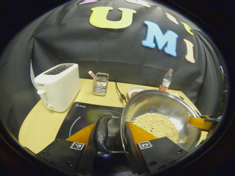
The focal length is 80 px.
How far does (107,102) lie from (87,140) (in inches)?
12.76

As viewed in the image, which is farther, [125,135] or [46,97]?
[46,97]

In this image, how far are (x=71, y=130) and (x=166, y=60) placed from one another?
0.821 metres

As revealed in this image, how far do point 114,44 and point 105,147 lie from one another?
0.584 m

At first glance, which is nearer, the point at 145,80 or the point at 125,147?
the point at 125,147

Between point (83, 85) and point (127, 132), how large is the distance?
0.481 m

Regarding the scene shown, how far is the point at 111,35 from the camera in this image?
423 mm

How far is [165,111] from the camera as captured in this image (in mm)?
245

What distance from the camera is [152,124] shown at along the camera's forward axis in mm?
200

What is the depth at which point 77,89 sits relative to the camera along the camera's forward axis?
392 mm

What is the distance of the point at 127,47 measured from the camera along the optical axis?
0.494 meters

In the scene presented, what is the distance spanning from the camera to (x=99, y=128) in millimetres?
93

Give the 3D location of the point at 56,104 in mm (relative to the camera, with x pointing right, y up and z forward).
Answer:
(-237, -74, 230)

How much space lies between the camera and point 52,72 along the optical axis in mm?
239

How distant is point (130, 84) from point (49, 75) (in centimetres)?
58.4

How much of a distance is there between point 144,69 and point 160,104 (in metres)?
0.431

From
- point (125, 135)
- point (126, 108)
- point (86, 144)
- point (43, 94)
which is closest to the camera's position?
point (86, 144)

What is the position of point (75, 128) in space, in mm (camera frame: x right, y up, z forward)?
(-122, -138, 180)

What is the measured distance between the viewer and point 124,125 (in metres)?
0.120

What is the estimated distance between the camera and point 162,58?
557 millimetres

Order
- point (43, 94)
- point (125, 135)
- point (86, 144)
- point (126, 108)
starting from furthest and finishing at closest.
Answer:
point (43, 94) → point (126, 108) → point (125, 135) → point (86, 144)

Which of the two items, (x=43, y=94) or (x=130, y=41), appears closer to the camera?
(x=43, y=94)

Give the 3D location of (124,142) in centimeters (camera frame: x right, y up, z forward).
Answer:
(1.1, -8.3, 8.1)
